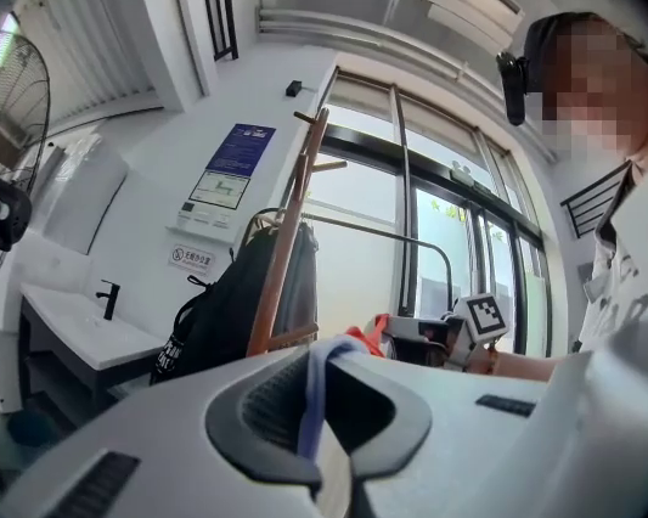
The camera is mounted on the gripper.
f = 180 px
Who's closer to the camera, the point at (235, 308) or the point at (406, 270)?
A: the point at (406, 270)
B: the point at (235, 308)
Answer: B: the point at (235, 308)
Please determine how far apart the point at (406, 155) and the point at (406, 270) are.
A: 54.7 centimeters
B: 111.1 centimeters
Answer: B: 111.1 centimeters
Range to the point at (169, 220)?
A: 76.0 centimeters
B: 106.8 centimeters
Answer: A: 76.0 centimeters
